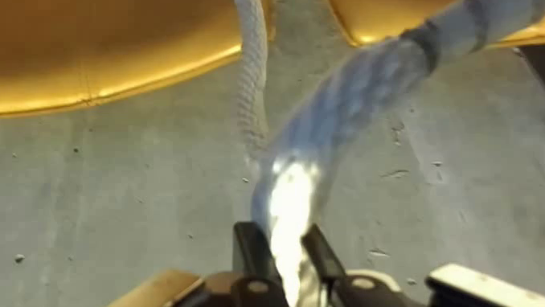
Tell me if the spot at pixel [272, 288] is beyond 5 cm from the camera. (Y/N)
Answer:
Y.
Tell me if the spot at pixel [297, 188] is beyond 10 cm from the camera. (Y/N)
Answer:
Y.
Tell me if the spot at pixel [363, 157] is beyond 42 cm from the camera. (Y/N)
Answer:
Y.
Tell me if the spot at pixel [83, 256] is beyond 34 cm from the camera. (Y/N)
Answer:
Y.
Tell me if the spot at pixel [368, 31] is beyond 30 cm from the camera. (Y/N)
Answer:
Y.
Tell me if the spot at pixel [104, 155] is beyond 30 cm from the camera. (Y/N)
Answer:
Y.
